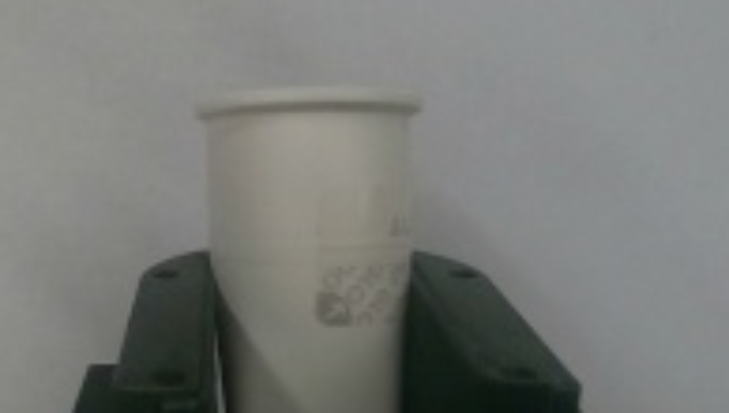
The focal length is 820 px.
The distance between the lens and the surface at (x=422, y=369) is 8.9 cm.
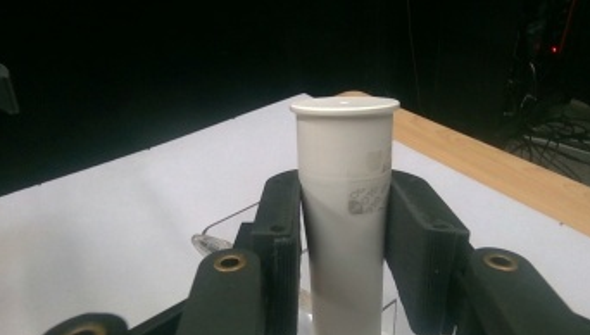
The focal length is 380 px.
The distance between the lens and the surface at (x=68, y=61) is 74.8 cm.
